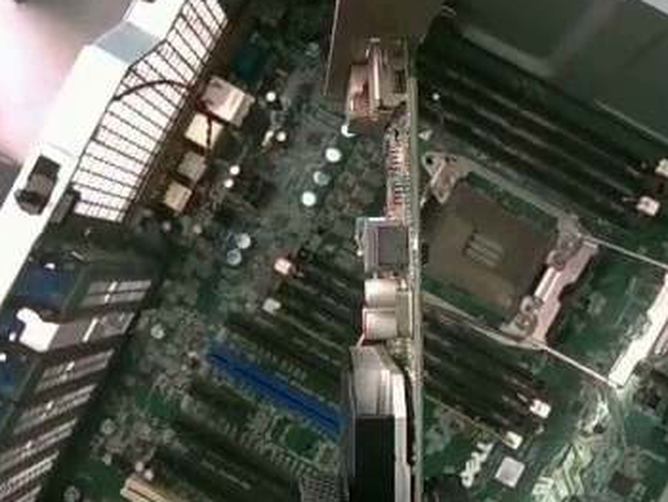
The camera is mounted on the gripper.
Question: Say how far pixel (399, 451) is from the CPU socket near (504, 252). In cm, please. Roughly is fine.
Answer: about 26 centimeters

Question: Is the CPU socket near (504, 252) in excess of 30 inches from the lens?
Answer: no

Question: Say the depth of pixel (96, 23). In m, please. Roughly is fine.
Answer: about 0.42 meters

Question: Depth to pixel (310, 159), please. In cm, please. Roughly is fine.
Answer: about 40 centimeters

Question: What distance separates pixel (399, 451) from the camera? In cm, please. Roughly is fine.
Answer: about 14 centimeters

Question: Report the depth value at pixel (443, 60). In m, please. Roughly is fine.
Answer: about 0.39 meters

